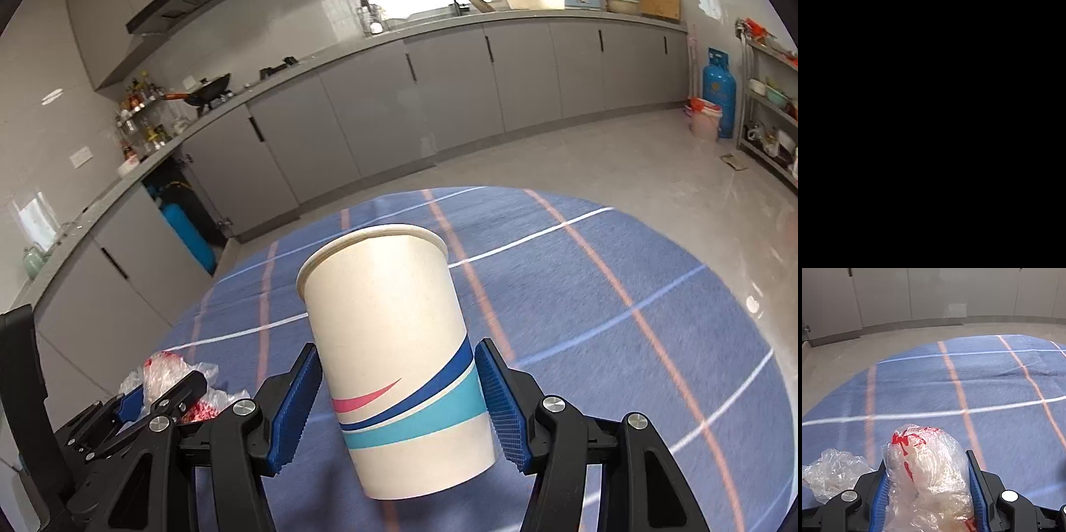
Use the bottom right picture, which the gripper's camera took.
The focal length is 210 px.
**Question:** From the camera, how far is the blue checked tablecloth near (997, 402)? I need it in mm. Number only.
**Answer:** 208

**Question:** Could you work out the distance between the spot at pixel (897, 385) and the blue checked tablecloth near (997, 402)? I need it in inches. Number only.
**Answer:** 4.1

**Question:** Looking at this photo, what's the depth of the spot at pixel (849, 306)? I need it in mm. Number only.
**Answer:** 1330

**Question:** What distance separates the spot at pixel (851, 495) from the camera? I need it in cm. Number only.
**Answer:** 7.3

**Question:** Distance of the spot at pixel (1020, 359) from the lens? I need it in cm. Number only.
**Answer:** 25.7

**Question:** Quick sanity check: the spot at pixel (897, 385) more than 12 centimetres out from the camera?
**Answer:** Yes

